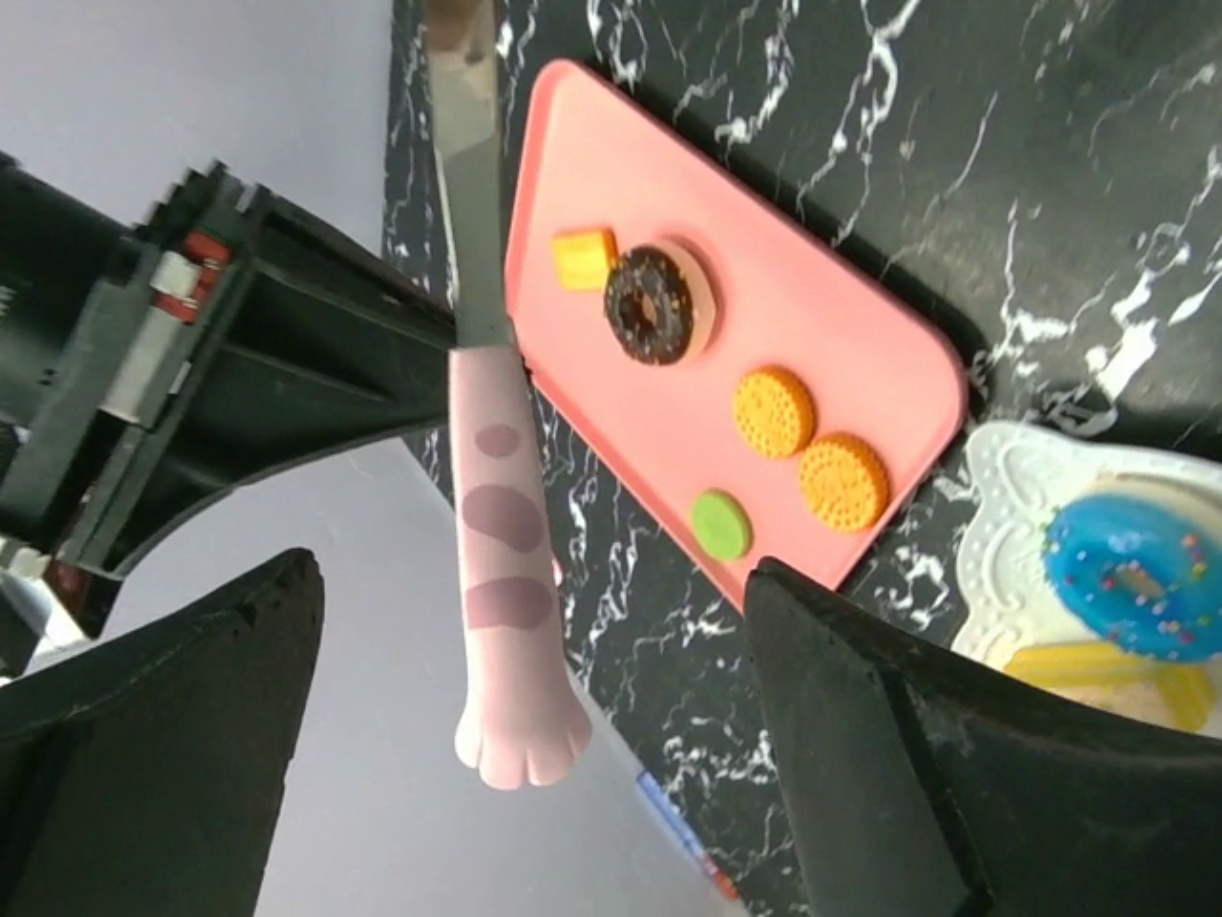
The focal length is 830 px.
The depth of the blue doughnut is 27.7 cm.
Edge to edge, the yellow slice near (776, 419) spans 4.7 cm.
The 3D distance between the blue doughnut near (1152, 583) and the yellow slice near (776, 419) comes to 17.9 cm.
The camera sees the yellow slice near (776, 419) at a depth of 41.9 cm.
